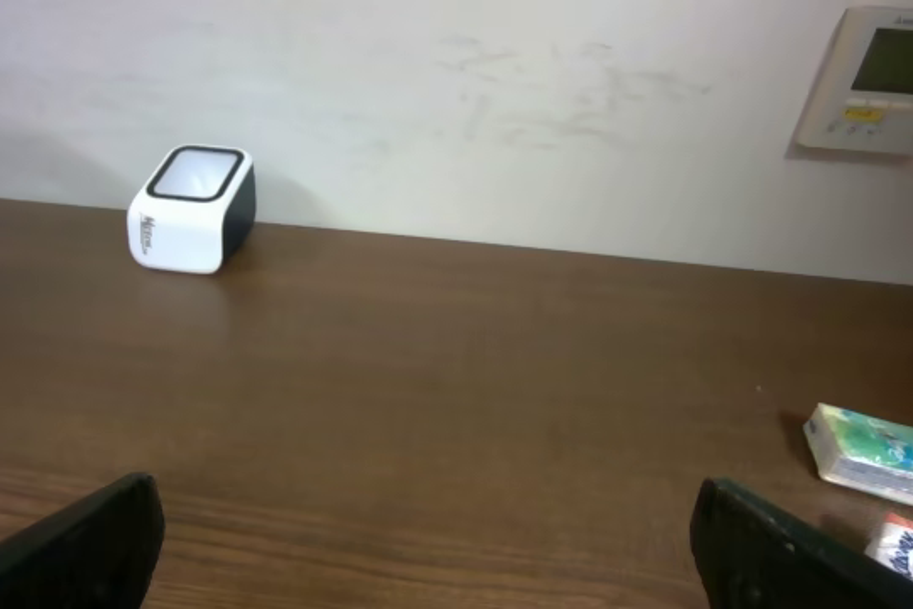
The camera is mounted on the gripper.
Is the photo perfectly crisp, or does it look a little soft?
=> The photo looks a little soft, with fine details slightly blurred.
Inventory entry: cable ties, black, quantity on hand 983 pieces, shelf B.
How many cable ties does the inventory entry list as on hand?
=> The entry lists 983 pieces on hand.
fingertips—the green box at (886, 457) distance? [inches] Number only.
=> 14.2
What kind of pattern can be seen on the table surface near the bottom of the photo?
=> The brown surface shows streaky wood grain there.
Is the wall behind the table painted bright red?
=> No, it's a whitish, pale grey wall.
